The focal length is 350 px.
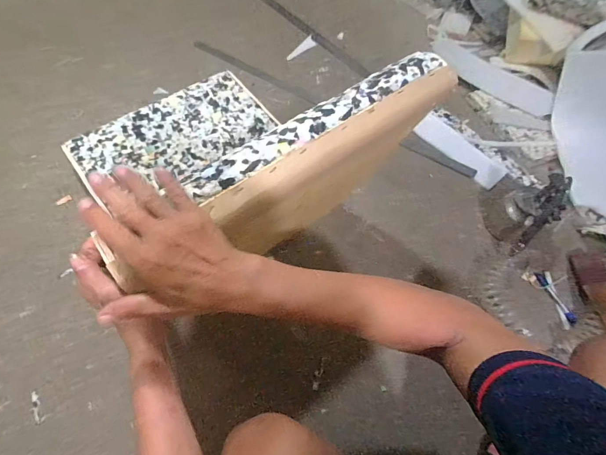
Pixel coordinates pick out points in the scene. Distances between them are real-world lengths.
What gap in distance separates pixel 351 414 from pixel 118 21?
1.591 metres

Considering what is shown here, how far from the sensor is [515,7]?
1.118m

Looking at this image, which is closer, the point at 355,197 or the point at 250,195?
the point at 250,195

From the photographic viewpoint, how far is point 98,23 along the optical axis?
1332 mm

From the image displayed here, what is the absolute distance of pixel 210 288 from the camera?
0.983ft

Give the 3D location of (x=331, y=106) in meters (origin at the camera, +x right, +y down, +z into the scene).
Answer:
(0.034, -0.147, 0.429)

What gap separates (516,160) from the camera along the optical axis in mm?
1061

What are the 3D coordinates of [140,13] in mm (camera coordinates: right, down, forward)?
(-651, -849, 1369)

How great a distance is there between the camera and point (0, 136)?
3.248ft

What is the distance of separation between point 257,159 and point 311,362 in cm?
51.3

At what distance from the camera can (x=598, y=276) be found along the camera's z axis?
861mm

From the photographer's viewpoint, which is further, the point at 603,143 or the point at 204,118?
the point at 603,143

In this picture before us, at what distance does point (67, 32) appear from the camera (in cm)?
128.9

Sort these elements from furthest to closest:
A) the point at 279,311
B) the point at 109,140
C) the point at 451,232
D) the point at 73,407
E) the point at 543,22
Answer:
the point at 543,22
the point at 451,232
the point at 109,140
the point at 73,407
the point at 279,311

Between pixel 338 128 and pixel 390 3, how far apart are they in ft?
4.366

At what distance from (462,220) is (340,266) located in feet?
1.221

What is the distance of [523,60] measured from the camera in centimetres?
113.2

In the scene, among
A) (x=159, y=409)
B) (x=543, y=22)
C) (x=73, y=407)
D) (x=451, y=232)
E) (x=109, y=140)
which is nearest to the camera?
(x=159, y=409)

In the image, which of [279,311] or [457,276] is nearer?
[279,311]

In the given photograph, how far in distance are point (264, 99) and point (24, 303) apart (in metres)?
0.871

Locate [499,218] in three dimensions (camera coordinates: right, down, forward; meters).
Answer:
(0.527, -0.023, 0.964)

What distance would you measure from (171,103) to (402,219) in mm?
709

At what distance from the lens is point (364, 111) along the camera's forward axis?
0.435 m
